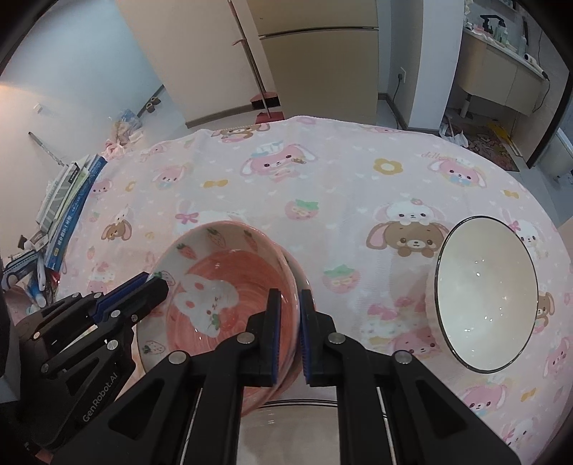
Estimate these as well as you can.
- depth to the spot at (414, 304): 16.1 centimeters.
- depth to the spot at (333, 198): 21.8 centimeters.
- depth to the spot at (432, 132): 108.5 centimeters.
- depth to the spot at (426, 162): 21.6 centimeters.
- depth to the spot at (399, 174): 21.7 centimeters.
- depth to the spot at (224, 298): 15.8 centimeters.
